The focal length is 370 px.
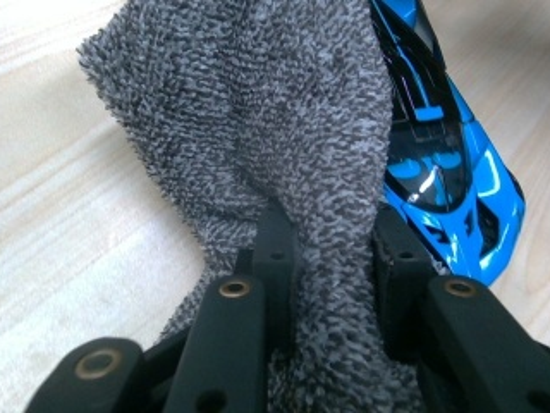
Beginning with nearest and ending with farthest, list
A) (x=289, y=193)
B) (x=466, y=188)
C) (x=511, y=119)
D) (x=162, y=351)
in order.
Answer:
1. (x=162, y=351)
2. (x=289, y=193)
3. (x=466, y=188)
4. (x=511, y=119)

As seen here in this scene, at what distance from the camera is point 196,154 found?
9.7 centimetres

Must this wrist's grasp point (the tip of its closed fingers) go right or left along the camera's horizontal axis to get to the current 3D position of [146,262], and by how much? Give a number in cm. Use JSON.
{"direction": "left", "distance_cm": 5.6}

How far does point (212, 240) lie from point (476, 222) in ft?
0.300

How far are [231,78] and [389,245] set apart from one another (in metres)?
0.057

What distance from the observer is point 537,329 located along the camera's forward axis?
143 mm

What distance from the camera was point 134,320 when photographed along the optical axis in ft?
0.379

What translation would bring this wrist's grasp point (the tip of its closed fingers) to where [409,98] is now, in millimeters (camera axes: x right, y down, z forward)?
(34, -46, 19)

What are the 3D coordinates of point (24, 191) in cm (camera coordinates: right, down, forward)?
(-8.0, -0.5, 12.2)

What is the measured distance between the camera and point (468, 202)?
0.418 ft

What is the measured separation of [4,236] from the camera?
0.116 m

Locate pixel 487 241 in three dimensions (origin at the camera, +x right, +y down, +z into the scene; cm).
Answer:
(7.4, 1.2, 12.7)

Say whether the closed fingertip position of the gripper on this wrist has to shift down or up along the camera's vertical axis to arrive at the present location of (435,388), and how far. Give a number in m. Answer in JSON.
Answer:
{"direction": "down", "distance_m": 0.024}

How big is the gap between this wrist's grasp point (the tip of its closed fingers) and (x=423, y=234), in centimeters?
3.5

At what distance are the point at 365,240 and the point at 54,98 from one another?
0.397 ft

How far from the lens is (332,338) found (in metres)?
0.072

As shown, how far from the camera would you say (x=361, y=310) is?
0.076 m

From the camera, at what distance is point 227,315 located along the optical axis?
0.063m

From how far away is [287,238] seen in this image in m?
0.082

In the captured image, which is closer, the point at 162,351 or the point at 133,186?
the point at 162,351

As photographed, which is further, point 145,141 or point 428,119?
point 428,119

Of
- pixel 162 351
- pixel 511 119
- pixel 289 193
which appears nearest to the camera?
pixel 162 351

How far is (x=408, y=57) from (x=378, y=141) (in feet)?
0.226

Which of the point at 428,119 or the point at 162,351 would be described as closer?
the point at 162,351

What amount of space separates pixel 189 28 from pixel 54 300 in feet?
0.285

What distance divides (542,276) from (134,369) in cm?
16.5

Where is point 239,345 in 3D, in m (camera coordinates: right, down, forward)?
(-0.005, 0.021, 0.057)
